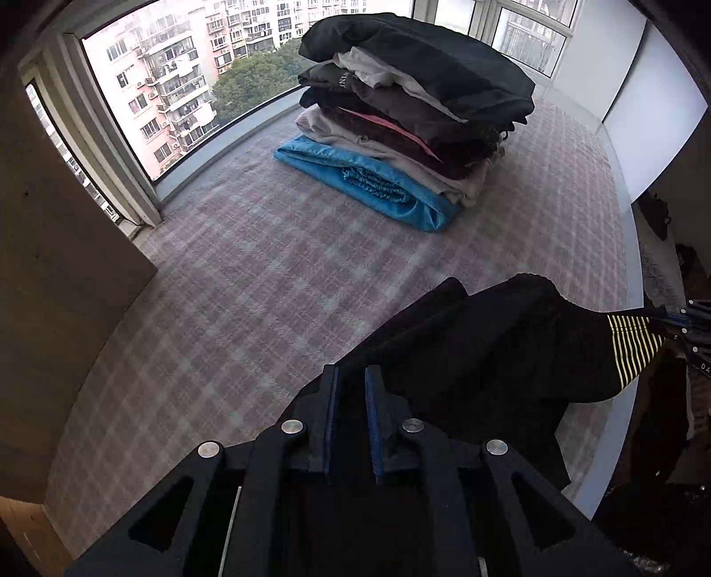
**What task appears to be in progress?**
A black garment appears to be being handled for folding, using grippers.

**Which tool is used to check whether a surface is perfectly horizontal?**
A spirit level

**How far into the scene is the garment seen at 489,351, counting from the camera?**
20.5 cm.

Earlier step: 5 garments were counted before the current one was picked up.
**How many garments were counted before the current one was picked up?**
5 garments

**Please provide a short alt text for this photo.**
A gripper reaches over a black garment on a plaid surface beside a window, with a folded stack behind it.

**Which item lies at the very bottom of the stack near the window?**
A shiny blue folded item

